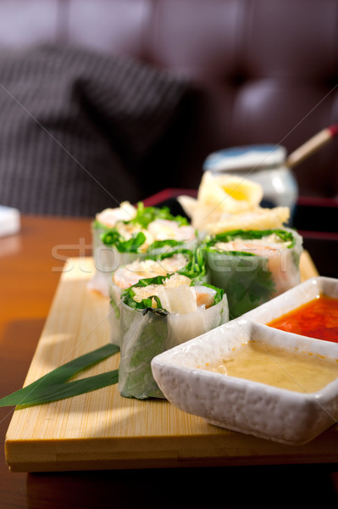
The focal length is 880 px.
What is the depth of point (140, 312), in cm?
35.6
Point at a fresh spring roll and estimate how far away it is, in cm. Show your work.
Location: (163, 325)
Opposite edges: (119, 388), (198, 284)
Size in the image = √((198 − 119)² + (388 − 284)²) = 131 px
Actual size ≈ 5.3 cm
Distance from the camera = focal length × actual size ÷ size in the image = 880 × 5.3 ÷ 131 = 35.6 cm
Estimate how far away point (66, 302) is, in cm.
47.3
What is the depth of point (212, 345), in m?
0.339
